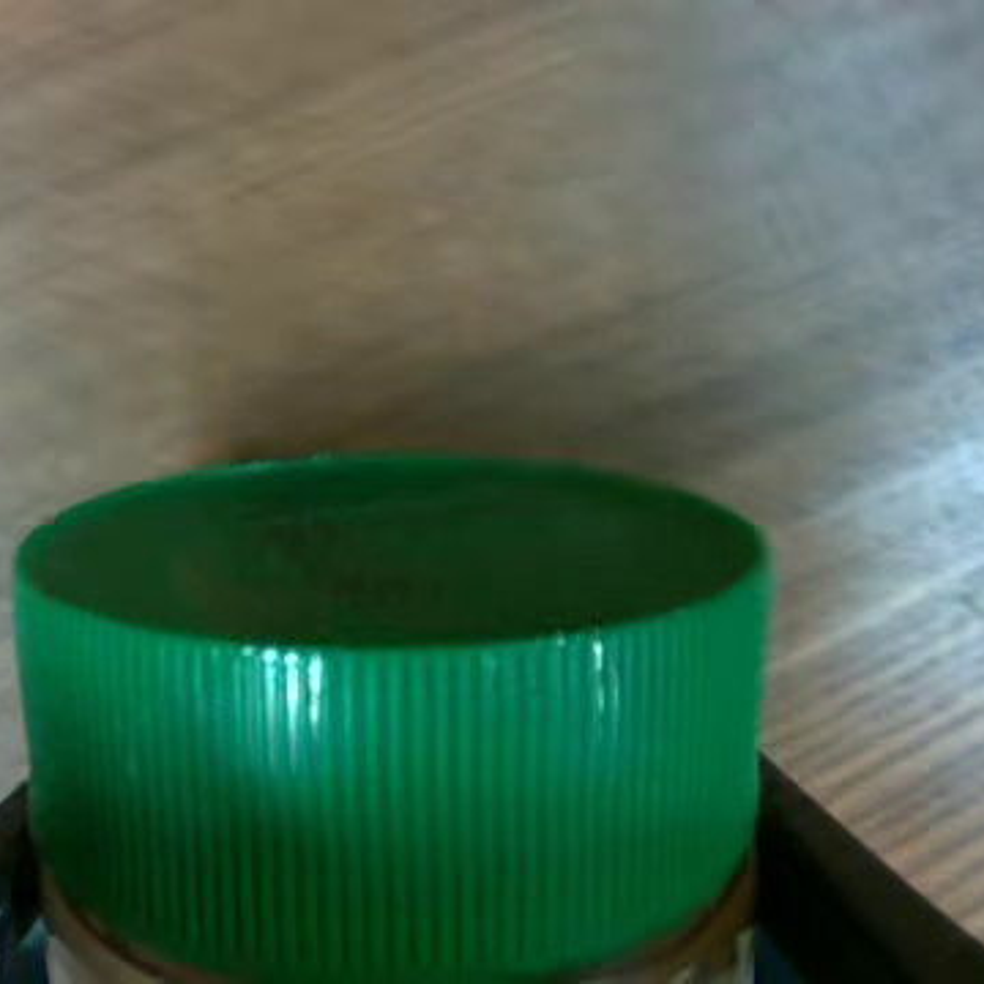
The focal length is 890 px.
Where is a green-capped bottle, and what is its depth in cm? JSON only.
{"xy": [392, 717], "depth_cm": 5.9}
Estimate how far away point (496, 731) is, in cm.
6.0
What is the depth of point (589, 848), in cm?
6.4
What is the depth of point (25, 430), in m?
0.104
